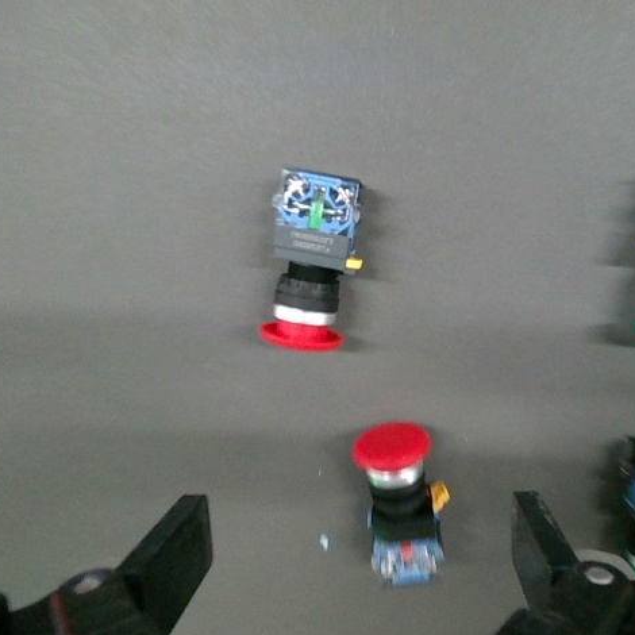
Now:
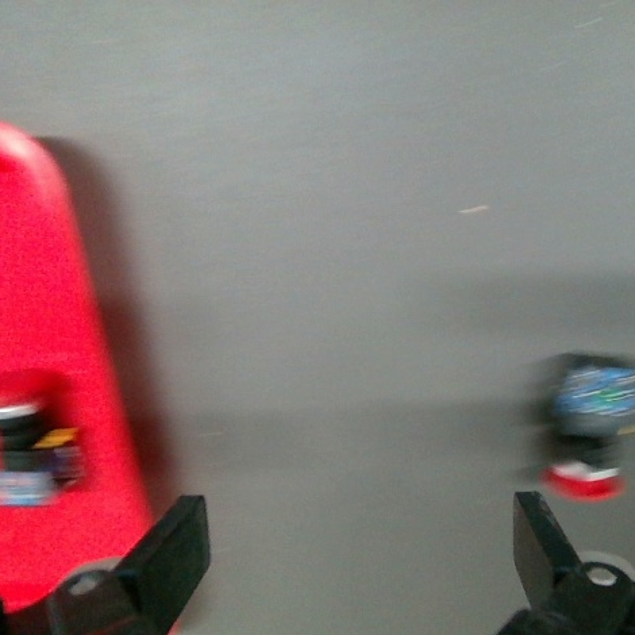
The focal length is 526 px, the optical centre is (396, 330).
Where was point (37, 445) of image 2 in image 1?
out of view
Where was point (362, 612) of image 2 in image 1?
[58, 503]
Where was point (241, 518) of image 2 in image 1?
out of view
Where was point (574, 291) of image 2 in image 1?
[301, 87]
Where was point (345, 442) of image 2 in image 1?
[27, 269]
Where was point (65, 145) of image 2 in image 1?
out of view
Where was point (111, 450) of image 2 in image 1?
out of view
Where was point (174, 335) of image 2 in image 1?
out of view
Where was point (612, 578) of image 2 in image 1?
on the gripper
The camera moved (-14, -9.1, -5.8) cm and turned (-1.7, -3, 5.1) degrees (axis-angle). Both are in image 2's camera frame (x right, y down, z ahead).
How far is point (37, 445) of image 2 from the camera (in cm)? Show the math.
In image 1: out of view, so can't triangulate
Estimated depth ≈ 30.7 cm
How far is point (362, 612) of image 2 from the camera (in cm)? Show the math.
In image 1: (58, 503)
Lens distortion: small
With the camera's turn undone = (58, 503) rotated by (1.7, 3, -5.1) degrees = (114, 508)
Parallax in x = 114 − 362 = -248 px
Pixels from centre = 114 − 396 = -282 px
Depth = (focal length × move right − pixels from centre × move ahead) / parallax = (526 × (-14) − (-282) × (-5.8)) / (-248) = (-7364 − 1635.6) / (-248) = -8999.6 / (-248) = 36.3 cm
